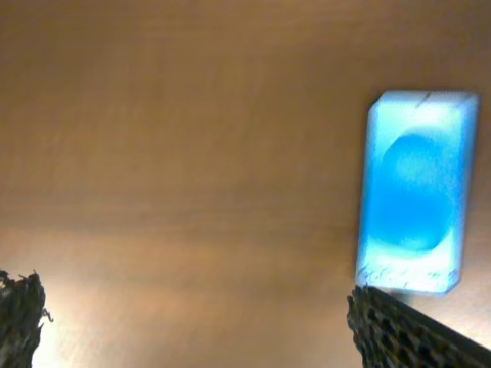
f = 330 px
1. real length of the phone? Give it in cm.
17.2cm
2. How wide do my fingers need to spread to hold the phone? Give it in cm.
8.4cm
